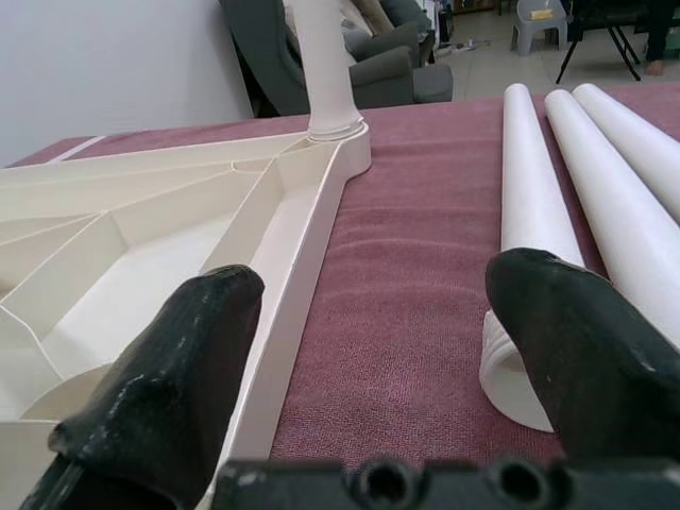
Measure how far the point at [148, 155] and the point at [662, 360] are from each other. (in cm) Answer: 37.4 centimetres
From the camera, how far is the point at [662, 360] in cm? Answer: 6.0 centimetres
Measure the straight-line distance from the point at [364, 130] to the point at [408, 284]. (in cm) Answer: 16.9 centimetres
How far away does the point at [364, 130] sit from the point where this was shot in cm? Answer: 35.8 centimetres
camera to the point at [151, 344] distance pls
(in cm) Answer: 6.5 centimetres
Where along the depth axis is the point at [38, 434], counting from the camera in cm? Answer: 13.4 centimetres
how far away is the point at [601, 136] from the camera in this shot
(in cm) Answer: 29.8 centimetres
